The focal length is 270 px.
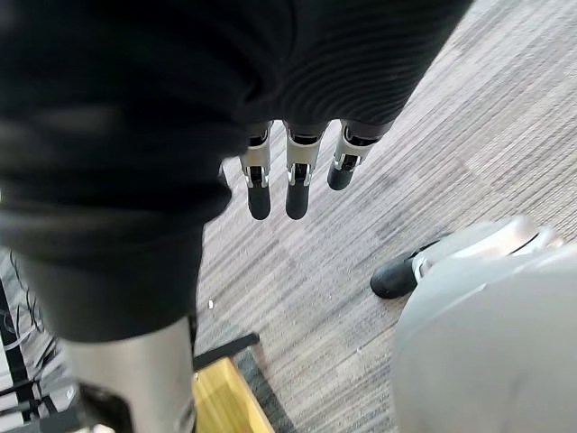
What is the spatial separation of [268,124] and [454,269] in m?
0.176

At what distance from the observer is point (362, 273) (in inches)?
22.48

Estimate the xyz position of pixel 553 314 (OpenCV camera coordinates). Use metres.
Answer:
(0.118, 0.037, 0.116)

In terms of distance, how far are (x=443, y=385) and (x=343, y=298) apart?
1.488ft

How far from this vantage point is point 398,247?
1.795 ft

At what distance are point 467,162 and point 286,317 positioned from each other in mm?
488

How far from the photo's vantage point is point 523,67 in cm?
48.6

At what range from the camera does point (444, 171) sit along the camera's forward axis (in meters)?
0.525

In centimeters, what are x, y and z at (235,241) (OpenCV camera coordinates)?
(-11.8, 3.3, 71.5)

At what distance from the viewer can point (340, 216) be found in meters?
0.603

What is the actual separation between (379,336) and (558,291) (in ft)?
1.551

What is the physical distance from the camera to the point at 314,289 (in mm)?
613

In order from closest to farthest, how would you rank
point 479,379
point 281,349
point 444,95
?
point 479,379
point 444,95
point 281,349

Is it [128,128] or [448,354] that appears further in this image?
[448,354]

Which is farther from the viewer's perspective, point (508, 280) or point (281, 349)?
point (281, 349)

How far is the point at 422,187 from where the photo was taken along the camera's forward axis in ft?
1.766

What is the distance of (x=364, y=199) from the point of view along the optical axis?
585mm

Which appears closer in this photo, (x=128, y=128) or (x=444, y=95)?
(x=128, y=128)

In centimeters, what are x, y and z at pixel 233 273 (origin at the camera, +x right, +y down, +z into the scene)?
(-12.1, 11.7, 70.8)

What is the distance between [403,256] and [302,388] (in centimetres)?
35.9

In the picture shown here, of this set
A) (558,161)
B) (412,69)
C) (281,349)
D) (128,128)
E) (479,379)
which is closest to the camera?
(128,128)

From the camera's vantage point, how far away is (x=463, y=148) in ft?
1.689

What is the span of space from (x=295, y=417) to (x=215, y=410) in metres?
0.174
